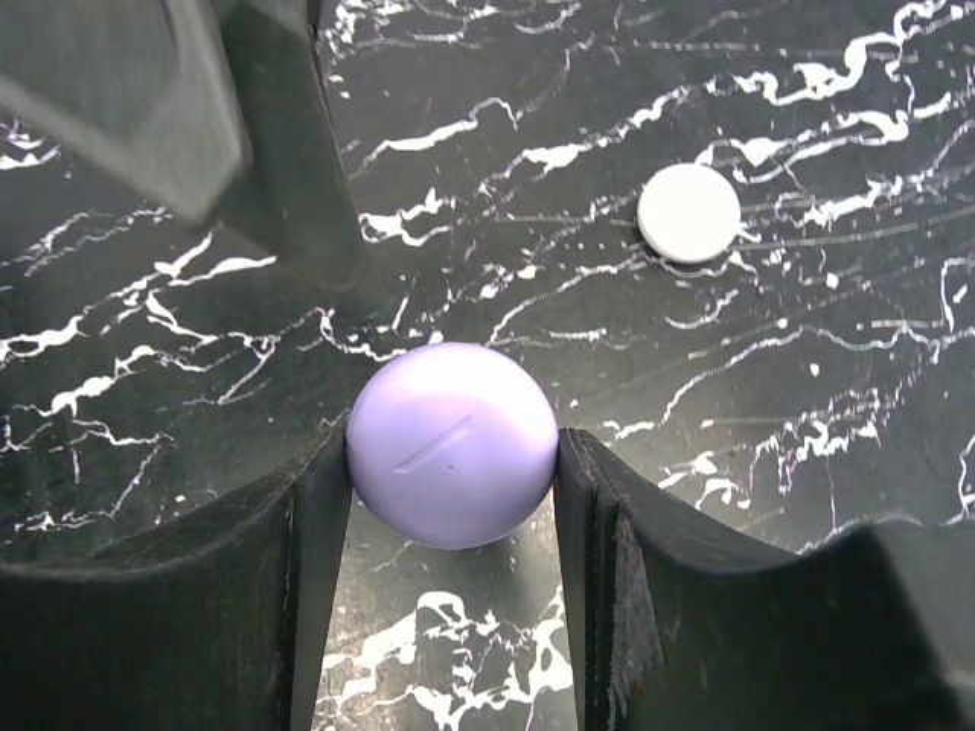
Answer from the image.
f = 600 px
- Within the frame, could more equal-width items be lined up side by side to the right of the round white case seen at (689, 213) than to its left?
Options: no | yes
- no
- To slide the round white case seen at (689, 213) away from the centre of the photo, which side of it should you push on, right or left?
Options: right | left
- left
